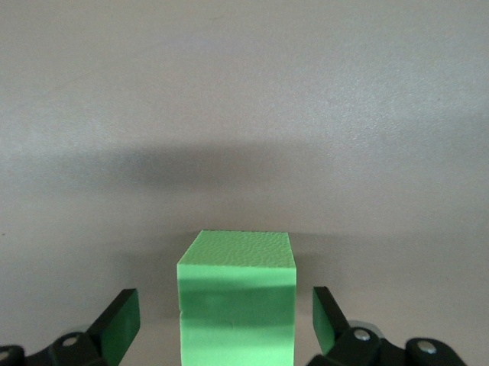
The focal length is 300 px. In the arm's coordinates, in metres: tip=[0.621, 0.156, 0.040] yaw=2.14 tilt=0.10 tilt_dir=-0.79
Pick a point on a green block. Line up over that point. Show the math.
Green block: at (237, 274)
Where the gripper would land: (226, 291)
Gap right in the picture: about 0.007 m
Gap up in the picture: about 0.015 m
Picture right, in the arm's axes = (cos(yaw), sin(yaw)) = (cos(2.14), sin(2.14)) = (-0.539, 0.842)
Picture up, in the arm's axes = (-sin(yaw), cos(yaw)) = (-0.842, -0.539)
Move = gap right * picture right + gap up * picture up = 0.007 * (-0.539, 0.842) + 0.015 * (-0.842, -0.539) = (-0.016, -0.002) m
Target = tip + move = (0.621, 0.156) + (-0.016, -0.002) = (0.605, 0.154) m
Distance to move = sqrt((-0.016)^2 + (-0.002)^2) = 0.016 m
Lined up before the move (within 0.02 m)? 0.016 < 0.02, so yes
